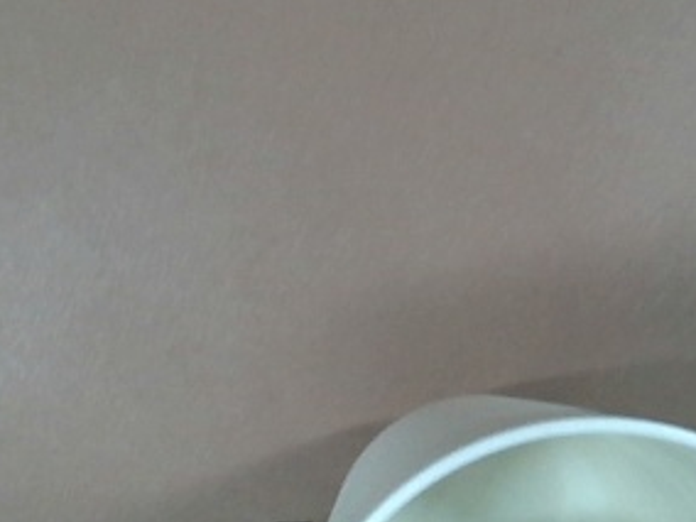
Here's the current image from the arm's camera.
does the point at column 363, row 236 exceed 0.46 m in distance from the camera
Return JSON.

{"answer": false}

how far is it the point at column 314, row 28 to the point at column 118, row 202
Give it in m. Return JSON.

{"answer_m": 0.06}

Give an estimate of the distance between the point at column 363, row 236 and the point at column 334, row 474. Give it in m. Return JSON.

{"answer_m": 0.05}

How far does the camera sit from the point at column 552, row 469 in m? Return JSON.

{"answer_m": 0.20}

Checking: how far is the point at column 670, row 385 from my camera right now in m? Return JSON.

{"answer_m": 0.21}

